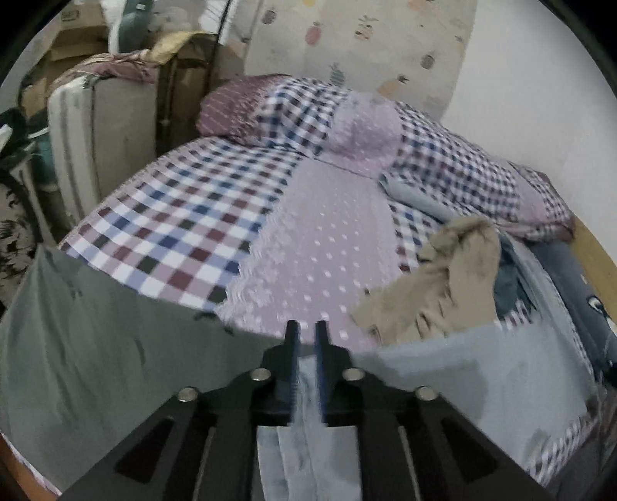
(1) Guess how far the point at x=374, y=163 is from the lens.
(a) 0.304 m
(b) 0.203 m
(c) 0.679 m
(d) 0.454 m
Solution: (c) 0.679 m
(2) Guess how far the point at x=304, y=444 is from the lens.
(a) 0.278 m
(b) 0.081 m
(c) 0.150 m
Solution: (c) 0.150 m
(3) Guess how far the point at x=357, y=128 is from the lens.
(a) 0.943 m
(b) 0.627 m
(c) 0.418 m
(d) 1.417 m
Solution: (b) 0.627 m
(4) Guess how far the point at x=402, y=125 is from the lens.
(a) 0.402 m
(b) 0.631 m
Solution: (b) 0.631 m
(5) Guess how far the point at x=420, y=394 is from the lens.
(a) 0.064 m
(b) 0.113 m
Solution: (a) 0.064 m
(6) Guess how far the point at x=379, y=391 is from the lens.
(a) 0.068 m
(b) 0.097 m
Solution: (a) 0.068 m
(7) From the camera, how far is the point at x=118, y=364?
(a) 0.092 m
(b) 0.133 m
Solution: (b) 0.133 m
